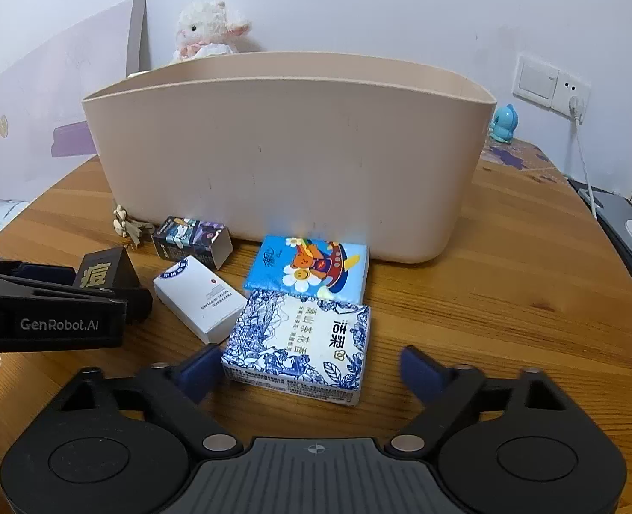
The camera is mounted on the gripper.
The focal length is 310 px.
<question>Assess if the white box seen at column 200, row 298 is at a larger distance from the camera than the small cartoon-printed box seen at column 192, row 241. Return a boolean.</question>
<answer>False</answer>
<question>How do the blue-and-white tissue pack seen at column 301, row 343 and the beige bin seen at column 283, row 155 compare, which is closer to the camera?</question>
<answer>The blue-and-white tissue pack</answer>
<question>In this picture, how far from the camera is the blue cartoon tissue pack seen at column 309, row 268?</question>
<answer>17.8 centimetres</answer>
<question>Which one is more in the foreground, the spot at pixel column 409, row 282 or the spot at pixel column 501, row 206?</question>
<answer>The spot at pixel column 409, row 282</answer>
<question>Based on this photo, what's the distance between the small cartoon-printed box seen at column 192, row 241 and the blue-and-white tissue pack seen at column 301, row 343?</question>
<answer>10.3 centimetres</answer>
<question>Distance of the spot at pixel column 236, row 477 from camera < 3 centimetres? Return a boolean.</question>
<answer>False</answer>
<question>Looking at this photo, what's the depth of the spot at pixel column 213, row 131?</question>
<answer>16.0 centimetres</answer>
